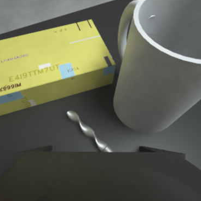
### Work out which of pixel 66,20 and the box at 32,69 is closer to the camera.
Looking at pixel 66,20 and the box at 32,69, the camera sits closer to the box at 32,69.

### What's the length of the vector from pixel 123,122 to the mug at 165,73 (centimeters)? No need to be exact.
Pixel 123,122 and the mug at 165,73 sit about 10 centimeters from each other.

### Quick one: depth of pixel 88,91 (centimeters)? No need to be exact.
The z-distance from the camera to pixel 88,91 is 21 centimeters.

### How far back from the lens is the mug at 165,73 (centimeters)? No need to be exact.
From the lens, the mug at 165,73 is about 10 centimeters away.

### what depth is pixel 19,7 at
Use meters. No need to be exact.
Measured from the camera, pixel 19,7 is 0.30 meters away.

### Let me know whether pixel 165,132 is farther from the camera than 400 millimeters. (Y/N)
N

